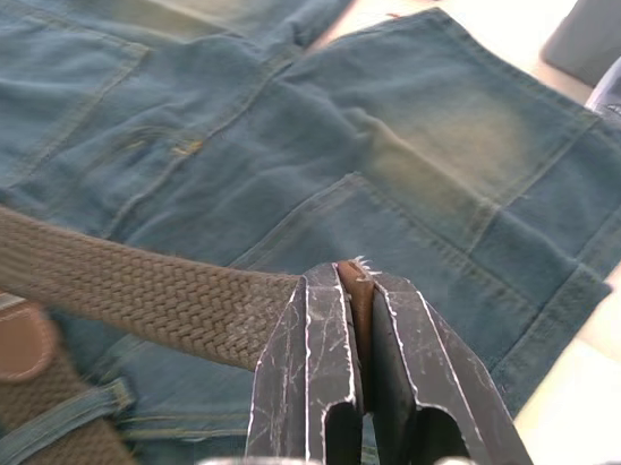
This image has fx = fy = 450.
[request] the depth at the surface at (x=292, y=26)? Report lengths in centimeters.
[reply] 35.3 cm
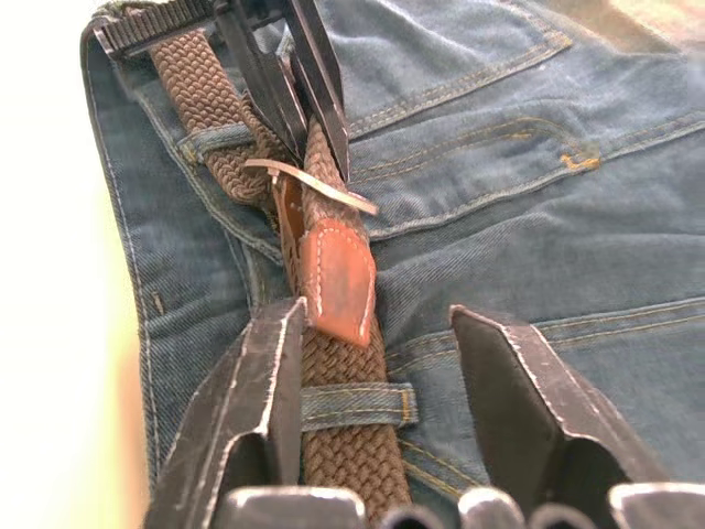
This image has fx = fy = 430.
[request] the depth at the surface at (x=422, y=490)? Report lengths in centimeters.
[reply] 13.2 cm
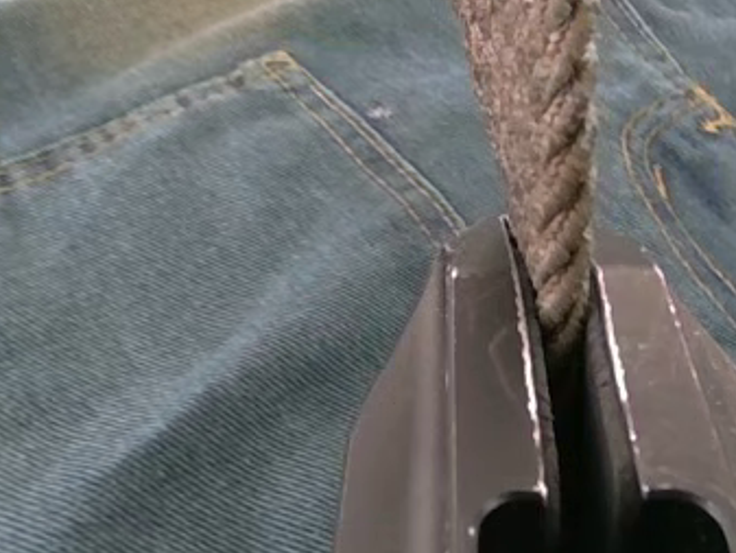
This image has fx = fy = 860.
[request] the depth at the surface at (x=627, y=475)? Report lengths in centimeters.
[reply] 6.0 cm
